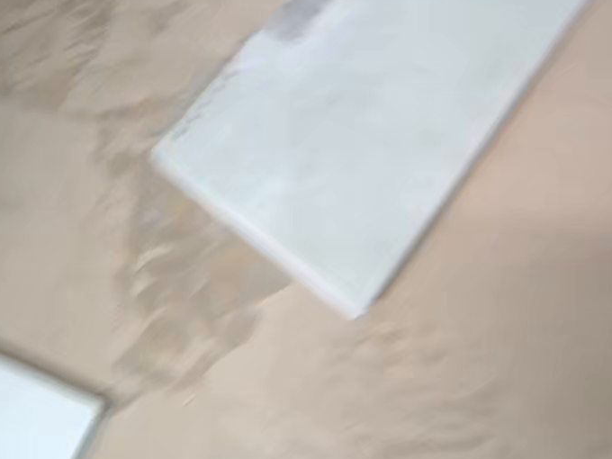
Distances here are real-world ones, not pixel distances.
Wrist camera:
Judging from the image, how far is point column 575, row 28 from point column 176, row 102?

21.5 cm

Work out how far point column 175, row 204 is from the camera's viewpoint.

32.4 cm

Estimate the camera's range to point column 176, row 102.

36.0 cm

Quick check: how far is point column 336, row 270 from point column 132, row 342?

10.1 cm

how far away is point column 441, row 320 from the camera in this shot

23.3 cm

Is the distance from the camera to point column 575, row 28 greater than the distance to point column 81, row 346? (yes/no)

no

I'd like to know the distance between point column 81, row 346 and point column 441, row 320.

17.4 cm

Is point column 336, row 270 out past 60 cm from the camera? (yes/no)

no

